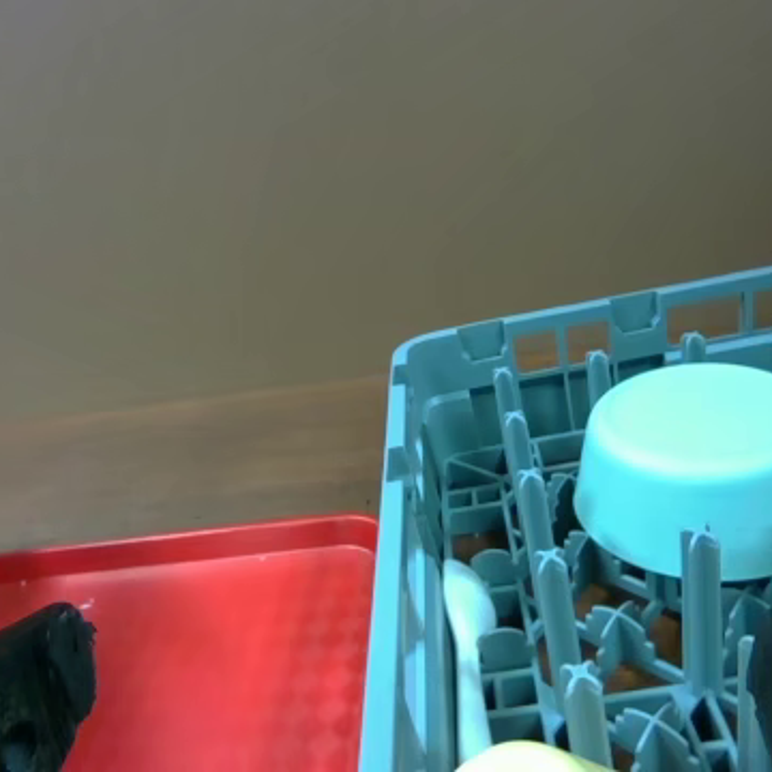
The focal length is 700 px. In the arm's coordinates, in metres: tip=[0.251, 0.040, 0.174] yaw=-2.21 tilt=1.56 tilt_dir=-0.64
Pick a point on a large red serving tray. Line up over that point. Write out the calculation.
Large red serving tray: pixel (228, 607)
Where the gripper would land: below the image
Offset right in the image ≈ -0.150 m
Offset up in the image ≈ 0.231 m
Image right, in the arm's axes = (cos(yaw), sin(yaw)) = (cos(-2.21), sin(-2.21)) = (-0.597, -0.803)
Image up, in the arm's axes = (-sin(yaw), cos(yaw)) = (0.803, -0.597)
Move = offset right * image right + offset up * image up = -0.150 * (-0.597, -0.803) + 0.231 * (0.803, -0.597) = (0.275, -0.017) m
Goal = tip + move = (0.251, 0.040) + (0.275, -0.017) = (0.526, 0.023) m
Distance to move = sqrt(0.275^2 + (-0.017)^2) = 0.276 m
Already lined up (within 0.02 m)? 0.276 >= 0.02, so no
